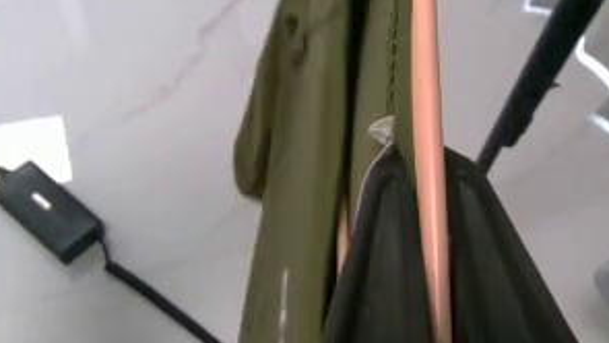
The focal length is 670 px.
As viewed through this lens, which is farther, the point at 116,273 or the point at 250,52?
the point at 250,52

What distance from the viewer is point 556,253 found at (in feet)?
4.465

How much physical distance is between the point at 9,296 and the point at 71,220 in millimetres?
167

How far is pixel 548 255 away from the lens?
135.1 centimetres

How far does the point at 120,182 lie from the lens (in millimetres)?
1357

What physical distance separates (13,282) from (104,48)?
0.569m

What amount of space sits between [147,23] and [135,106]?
24.3 centimetres

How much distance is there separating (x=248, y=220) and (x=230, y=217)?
0.037m

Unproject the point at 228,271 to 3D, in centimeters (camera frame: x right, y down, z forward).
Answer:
(-14.1, 19.1, 128.4)

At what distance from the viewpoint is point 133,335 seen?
1196mm

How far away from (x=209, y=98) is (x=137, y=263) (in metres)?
0.419

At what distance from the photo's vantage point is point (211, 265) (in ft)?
4.224

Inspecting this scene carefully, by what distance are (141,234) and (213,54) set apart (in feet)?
1.586

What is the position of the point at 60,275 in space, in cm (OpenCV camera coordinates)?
(-43.6, 18.9, 124.0)

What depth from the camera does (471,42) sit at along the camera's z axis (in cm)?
165.6

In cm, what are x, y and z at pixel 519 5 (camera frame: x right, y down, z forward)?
(58.2, -44.9, 175.0)

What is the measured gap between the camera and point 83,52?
1521mm

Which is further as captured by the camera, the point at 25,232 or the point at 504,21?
the point at 504,21

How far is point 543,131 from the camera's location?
60.23 inches

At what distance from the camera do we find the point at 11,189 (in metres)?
1.274

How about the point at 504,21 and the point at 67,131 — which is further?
the point at 504,21
